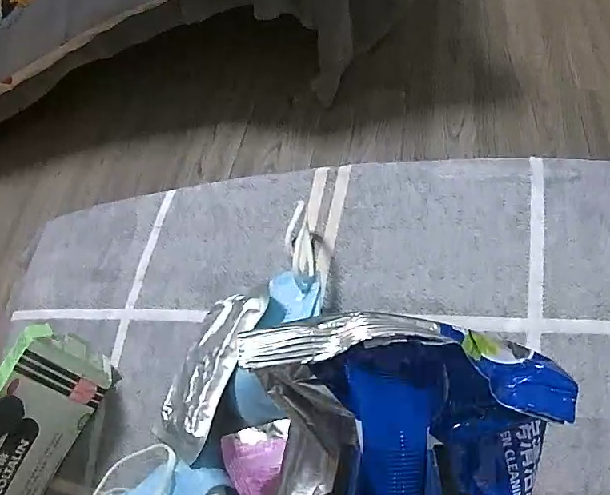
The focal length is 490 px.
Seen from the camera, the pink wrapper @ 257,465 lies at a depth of 0.200 meters.
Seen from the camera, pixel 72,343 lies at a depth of 0.261 meters.
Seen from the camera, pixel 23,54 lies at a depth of 0.750 meters.
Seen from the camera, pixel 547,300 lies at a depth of 0.223 meters.
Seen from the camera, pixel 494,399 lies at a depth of 0.107 meters.
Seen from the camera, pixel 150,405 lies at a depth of 0.270 meters.
